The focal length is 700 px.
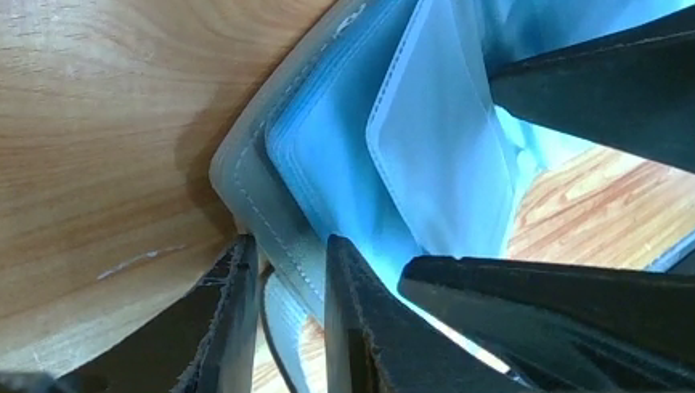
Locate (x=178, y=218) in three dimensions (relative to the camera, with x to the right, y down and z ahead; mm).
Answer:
(-33, 4, 135)

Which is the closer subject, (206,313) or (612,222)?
(206,313)

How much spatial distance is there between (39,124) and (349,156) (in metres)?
0.063

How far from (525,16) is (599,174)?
0.391ft

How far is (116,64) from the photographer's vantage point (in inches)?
4.43

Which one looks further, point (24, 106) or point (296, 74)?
point (296, 74)

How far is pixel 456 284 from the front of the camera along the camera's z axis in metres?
0.144

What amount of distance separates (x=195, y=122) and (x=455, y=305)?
6.7 centimetres

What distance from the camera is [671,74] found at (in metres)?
0.157

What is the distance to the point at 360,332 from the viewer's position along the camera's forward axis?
0.305 feet

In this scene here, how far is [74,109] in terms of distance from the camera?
11.0cm

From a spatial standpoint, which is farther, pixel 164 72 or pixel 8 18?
pixel 164 72

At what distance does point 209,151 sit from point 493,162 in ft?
0.267

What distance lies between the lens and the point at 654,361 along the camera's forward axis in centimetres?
11.2

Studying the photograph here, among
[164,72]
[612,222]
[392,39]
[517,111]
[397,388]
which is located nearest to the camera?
[397,388]

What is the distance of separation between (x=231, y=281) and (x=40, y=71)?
0.147 feet

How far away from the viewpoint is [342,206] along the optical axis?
149mm

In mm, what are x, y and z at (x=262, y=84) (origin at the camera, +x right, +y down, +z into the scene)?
(-17, -22, 136)

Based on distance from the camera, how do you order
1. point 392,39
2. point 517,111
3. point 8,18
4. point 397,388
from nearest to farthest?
point 397,388
point 8,18
point 392,39
point 517,111

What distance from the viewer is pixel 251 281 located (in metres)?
0.123

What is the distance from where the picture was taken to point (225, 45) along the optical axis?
0.127 meters

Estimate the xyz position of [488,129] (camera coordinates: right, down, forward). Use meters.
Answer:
(0.035, -0.017, 0.177)
